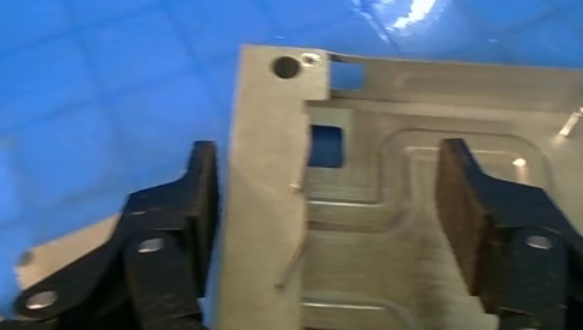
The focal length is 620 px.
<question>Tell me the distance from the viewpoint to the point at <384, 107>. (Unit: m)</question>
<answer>Its depth is about 0.243m.</answer>
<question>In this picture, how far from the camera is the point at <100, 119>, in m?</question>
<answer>That's 0.248m.</answer>
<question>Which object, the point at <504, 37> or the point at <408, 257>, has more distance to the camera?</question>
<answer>The point at <504, 37> is farther.</answer>
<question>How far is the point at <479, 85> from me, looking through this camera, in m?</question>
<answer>The camera is 0.233m from the point at <479, 85>.</answer>
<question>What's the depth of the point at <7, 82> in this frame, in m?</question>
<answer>Looks like 0.257m.</answer>
